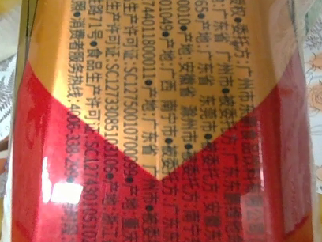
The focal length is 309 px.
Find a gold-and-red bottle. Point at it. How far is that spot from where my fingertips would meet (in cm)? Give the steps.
Where the fingertips would meet: at (155, 200), depth ≈ 9.3 cm
Gold-and-red bottle: at (165, 92), depth ≈ 5.2 cm
Ahead = object depth − fingertip depth = 5.2 − 9.3 = -4.1 cm
Right of the fingertips ≈ 0.1 cm
Down from the fingertips ≈ -3.4 cm
Straight-line distance = √(ahead² + right² + down²) = √((-4.1)² + 0.1² + (-3.4)²) = 5.3 cm
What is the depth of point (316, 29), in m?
0.301
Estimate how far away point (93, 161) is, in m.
0.049
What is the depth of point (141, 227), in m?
0.047
